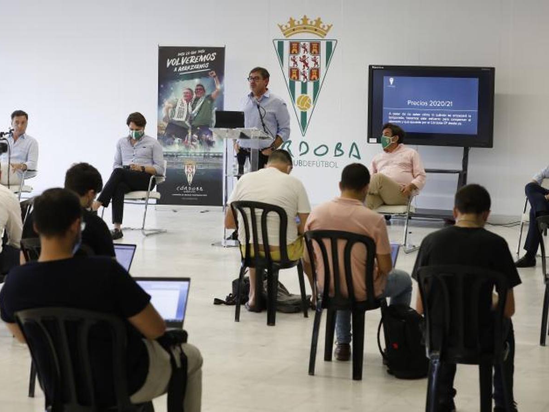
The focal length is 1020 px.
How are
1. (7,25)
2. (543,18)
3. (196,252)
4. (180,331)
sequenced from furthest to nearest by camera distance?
(7,25), (543,18), (196,252), (180,331)

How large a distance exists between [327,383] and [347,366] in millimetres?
348

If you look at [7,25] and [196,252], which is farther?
[7,25]

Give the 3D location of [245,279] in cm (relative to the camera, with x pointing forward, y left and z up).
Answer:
(703, 20, -51)

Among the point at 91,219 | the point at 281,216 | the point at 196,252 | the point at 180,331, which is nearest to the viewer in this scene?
the point at 180,331

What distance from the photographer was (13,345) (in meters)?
5.77

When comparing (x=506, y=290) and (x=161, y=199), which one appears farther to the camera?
(x=161, y=199)

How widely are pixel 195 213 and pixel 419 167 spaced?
4.09 metres

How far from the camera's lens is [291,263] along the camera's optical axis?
6327mm

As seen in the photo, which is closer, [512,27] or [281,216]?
[281,216]

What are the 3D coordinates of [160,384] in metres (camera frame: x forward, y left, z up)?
(3.36, 0.37, -0.59)

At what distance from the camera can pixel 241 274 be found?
6.47m

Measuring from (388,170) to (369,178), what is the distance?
4.27m

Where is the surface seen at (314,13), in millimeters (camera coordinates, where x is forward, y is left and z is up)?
(12898, -507, 2432)

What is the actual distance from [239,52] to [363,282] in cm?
851

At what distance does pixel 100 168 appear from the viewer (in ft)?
45.8

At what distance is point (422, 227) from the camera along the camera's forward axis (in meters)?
11.6

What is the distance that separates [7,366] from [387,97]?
7575 mm

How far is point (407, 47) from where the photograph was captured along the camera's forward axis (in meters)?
12.5

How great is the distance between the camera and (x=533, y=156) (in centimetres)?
1203

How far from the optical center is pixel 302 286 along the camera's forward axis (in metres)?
6.47

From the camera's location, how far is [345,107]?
12.8m

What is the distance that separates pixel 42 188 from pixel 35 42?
2.01m
